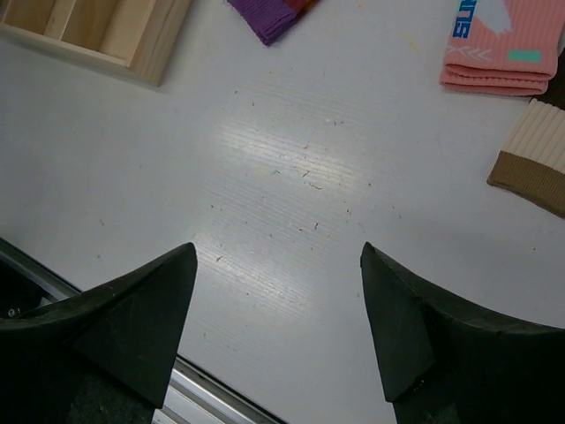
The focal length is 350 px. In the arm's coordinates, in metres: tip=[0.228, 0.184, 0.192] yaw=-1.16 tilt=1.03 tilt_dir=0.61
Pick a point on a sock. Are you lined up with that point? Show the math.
Sock: pixel (500, 52)
Going straight down, the gripper lands at: (350, 253)
Error right in the picture ≈ 0.129 m
Error up in the picture ≈ 0.161 m
Picture right, in the arm's axes = (cos(yaw), sin(yaw)) = (cos(-1.16), sin(-1.16)) = (0.399, -0.917)
Picture up, in the arm's axes = (-sin(yaw), cos(yaw)) = (0.917, 0.399)
Move = error right · picture right + error up · picture up = 0.129 · (0.399, -0.917) + 0.161 · (0.917, 0.399) = (0.199, -0.054) m
New position = tip + move = (0.228, 0.184) + (0.199, -0.054) = (0.427, 0.130) m
Distance to move = √(0.199² + (-0.054)²) = 0.206 m
Lined up (within 0.02 m)? 0.206 ≥ 0.02, so no
